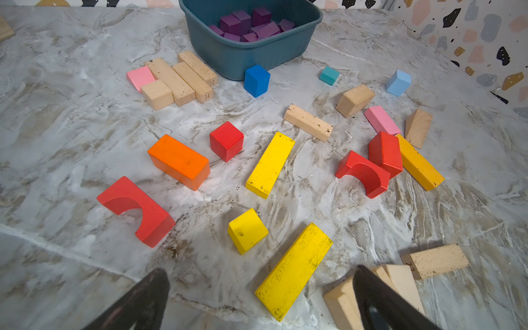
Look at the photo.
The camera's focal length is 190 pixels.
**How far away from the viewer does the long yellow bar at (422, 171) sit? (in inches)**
10.6

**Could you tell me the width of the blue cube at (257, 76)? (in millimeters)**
43

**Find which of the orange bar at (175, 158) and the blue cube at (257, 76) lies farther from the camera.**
blue cube

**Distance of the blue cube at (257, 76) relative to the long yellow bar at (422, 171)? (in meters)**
0.274

